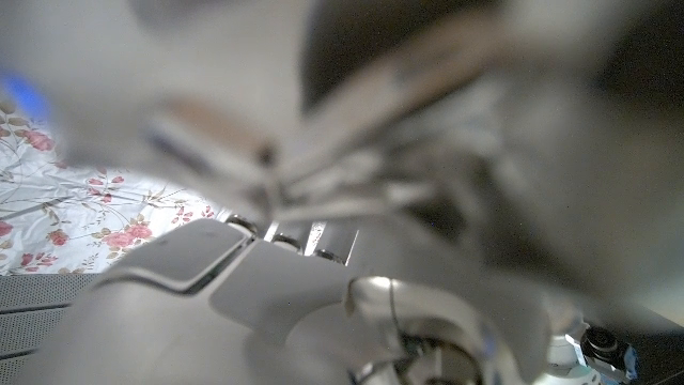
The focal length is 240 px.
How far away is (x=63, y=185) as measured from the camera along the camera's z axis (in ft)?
1.690

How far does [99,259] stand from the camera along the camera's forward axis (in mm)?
643

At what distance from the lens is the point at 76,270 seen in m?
0.626

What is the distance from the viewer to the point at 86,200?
552 millimetres

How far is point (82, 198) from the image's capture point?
1.794 ft
